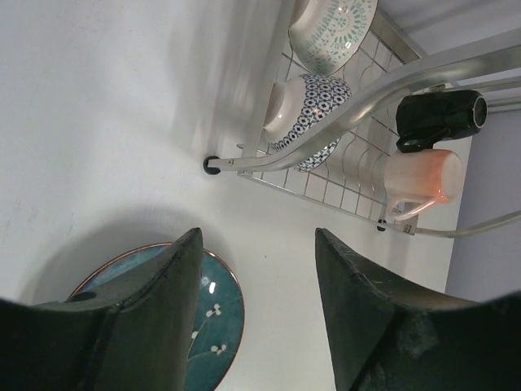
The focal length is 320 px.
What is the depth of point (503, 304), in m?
0.038
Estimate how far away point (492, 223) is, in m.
0.456
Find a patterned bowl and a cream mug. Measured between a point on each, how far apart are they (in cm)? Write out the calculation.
Patterned bowl: at (328, 28), depth ≈ 33.1 cm
Cream mug: at (426, 178), depth ≈ 47.2 cm
Difference across the image ≈ 23.1 cm
Depth difference = 47.2 − 33.1 = 14.1 cm
Straight-line distance = √(difference across the image² + depth difference²) = √(23.1² + 14.1²) = 27.1 cm
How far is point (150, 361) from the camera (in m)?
0.078
